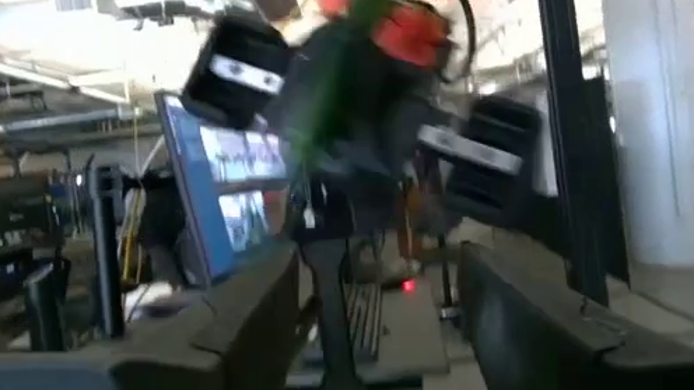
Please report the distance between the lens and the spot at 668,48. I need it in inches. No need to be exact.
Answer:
134 in.
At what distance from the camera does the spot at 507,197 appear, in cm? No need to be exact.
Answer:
23 cm.
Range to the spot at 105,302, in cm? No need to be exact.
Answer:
102 cm.
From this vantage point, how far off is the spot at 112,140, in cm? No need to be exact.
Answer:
483 cm.
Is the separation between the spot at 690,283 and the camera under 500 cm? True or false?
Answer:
True.
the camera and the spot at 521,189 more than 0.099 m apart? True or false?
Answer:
True.
